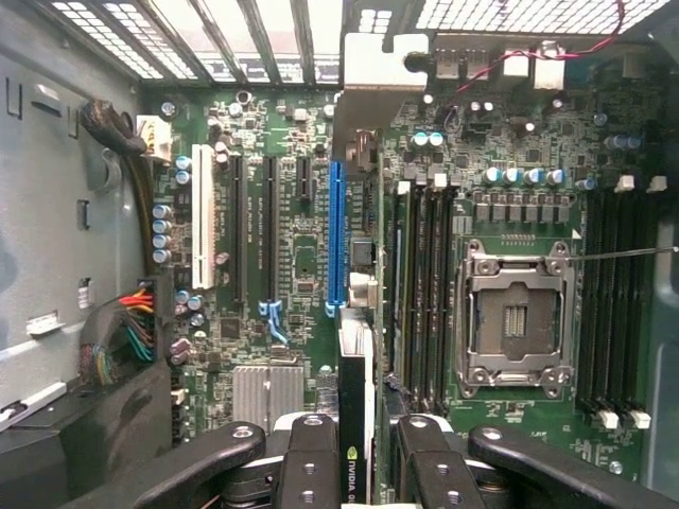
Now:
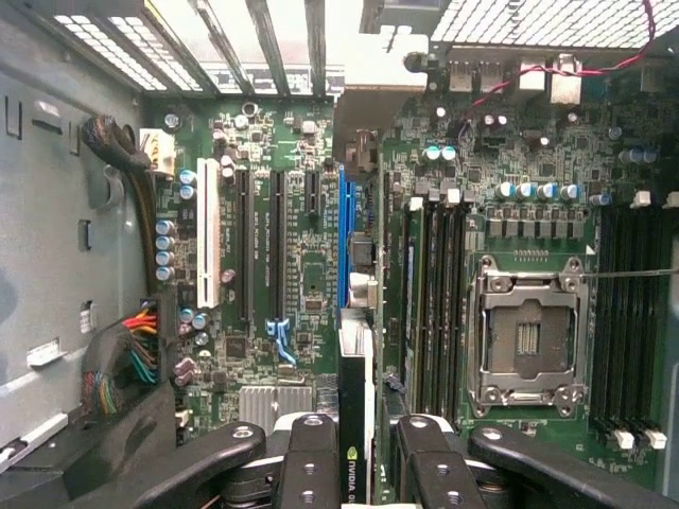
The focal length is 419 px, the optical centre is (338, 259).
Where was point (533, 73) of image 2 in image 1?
[514, 58]
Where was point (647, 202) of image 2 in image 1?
[631, 186]
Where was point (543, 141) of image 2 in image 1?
[529, 127]
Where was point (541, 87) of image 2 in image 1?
[525, 74]
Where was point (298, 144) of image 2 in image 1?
[290, 131]
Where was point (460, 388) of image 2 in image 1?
[449, 369]
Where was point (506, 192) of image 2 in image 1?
[493, 177]
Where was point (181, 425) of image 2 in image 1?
[177, 403]
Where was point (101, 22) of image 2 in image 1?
[97, 9]
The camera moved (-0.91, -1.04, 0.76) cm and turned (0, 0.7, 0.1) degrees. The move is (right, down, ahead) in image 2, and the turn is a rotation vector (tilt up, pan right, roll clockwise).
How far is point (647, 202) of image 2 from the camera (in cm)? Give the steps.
In image 1: (631, 186)
Lens distortion: small
Corrected for the turn = (631, 186) rotated by (0, -0.7, -0.1) degrees = (623, 186)
Disparity in x = 623 - 647 = -24 px
Pixels from centre = 623 - 338 = 285 px
Depth = (focal length · move right - pixels from centre · move ahead) / disparity = (419 · (-0.91) - 285 · 0.76) / (-24) = (-381.29 - 216.6) / (-24) = -597.89 / (-24) = 24.9 cm
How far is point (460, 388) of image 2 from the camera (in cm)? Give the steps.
In image 1: (449, 369)
Lens distortion: small
Corrected for the turn = (449, 369) rotated by (0, -0.7, -0.1) degrees = (444, 368)
Disparity in y = 368 - 388 = -20 px
Pixels from centre = 368 - 259 = 109 px
Depth = (focal length · move down - pixels from centre · move ahead) / disparity = (419 · (-1.04) - 109 · 0.76) / (-20) = (-435.76 - 82.84) / (-20) = -518.6 / (-20) = 25.9 cm
